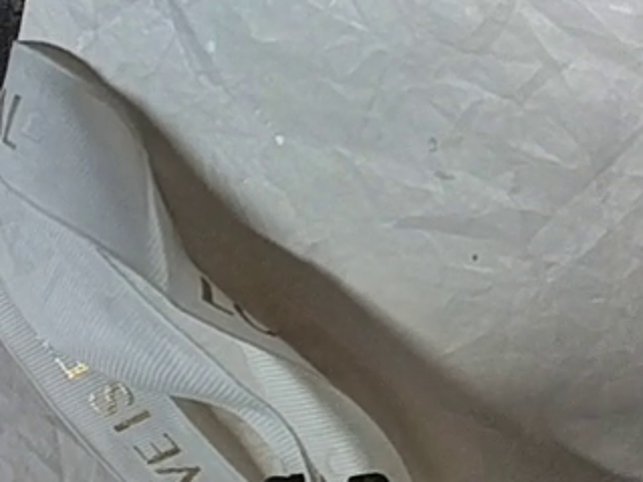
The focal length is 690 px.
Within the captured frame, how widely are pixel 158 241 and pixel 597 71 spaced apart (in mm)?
73

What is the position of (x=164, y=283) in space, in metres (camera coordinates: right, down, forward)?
(-0.025, 0.007, 0.109)

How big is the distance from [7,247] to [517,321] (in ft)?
0.307

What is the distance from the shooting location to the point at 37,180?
118 mm

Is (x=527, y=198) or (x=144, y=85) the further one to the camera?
(x=144, y=85)

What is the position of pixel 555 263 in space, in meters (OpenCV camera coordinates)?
(0.034, 0.004, 0.098)

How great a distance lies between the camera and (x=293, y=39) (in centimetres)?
10.2

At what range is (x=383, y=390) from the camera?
127mm

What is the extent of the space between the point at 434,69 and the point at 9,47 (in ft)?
0.887

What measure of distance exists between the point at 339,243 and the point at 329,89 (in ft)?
0.090

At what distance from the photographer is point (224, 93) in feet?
0.371

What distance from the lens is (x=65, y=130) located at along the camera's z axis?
0.119 metres

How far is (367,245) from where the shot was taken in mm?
115

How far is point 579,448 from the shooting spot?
11.3 centimetres

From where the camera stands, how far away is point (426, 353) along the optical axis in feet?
0.392

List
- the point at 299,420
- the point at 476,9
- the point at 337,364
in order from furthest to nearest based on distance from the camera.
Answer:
the point at 337,364, the point at 299,420, the point at 476,9

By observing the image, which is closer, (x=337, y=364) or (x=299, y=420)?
(x=299, y=420)

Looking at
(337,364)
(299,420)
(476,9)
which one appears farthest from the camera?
(337,364)

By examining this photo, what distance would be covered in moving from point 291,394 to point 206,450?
0.160 feet

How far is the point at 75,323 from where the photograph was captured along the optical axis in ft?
0.386

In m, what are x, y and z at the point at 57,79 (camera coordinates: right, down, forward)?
(-0.049, -0.029, 0.120)
